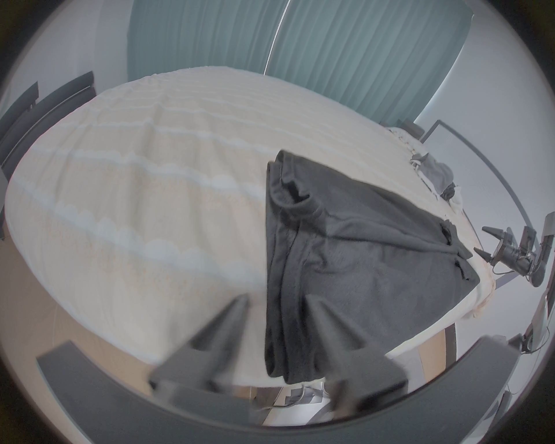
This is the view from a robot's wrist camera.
Query: what's the real distance pixel (223, 320) to pixel (201, 297)
(in cm)
Result: 1.9
Query: what's the real distance pixel (381, 245) to pixel (320, 220)
(in cm)
Result: 9.1
Query: what's the real distance pixel (185, 136) to pixel (348, 238)
(in cm)
Result: 22.9
Query: Compare the depth of pixel (396, 203) and pixel (381, 245). Which is farther?
Result: pixel (396, 203)
Query: I want to know how far pixel (223, 320) is from the camera. (in cm)
Result: 7.8
